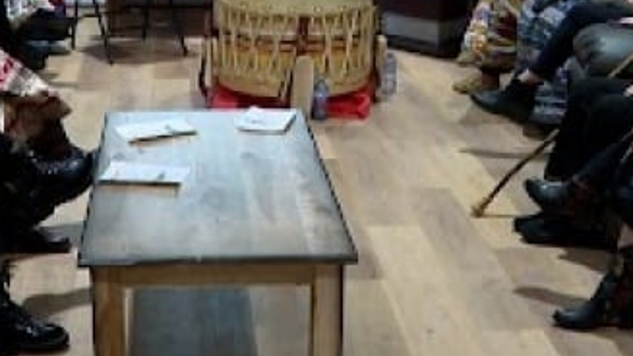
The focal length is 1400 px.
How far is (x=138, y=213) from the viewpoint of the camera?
127 inches

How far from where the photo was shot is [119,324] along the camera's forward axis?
307cm

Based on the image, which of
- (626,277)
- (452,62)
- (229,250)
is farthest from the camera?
(452,62)

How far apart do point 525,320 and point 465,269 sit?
39cm

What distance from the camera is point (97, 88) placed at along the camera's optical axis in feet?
21.0

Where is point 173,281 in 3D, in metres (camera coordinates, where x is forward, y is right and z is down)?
(3.02, -0.31, 0.22)

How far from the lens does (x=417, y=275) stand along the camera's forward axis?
4188 mm

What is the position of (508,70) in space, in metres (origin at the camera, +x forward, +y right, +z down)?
(6.30, 0.86, -0.48)

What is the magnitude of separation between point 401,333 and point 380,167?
1.55 metres

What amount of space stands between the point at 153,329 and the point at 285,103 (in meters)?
2.24

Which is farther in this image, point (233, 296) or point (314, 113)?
point (314, 113)

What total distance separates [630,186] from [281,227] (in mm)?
1037

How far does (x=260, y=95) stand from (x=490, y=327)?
7.52ft

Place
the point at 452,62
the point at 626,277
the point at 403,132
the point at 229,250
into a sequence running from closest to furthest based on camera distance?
the point at 229,250, the point at 626,277, the point at 403,132, the point at 452,62

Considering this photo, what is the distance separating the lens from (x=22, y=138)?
4.28 metres

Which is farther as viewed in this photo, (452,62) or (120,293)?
(452,62)

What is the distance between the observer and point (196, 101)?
20.3ft

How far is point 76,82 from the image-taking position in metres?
6.50

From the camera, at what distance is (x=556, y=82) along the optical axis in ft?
17.8

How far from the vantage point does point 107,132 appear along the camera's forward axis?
3.89 meters

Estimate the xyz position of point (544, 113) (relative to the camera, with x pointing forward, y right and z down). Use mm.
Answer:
(5425, 877, -251)

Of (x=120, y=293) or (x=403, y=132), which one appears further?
(x=403, y=132)

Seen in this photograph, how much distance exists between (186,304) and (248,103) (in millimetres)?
2199
